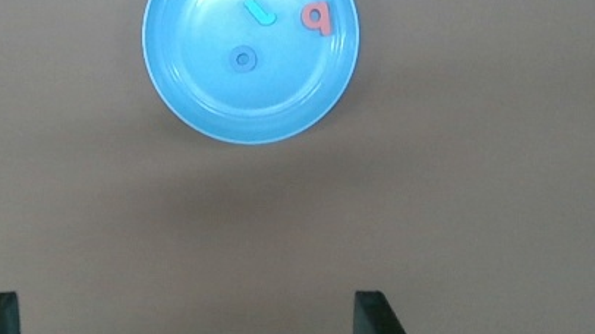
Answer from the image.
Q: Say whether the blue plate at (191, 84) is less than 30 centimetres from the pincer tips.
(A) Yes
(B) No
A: (B)
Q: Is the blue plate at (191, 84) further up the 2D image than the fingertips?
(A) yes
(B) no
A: (A)
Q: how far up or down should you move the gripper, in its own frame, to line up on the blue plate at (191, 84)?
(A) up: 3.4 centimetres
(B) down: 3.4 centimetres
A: (A)
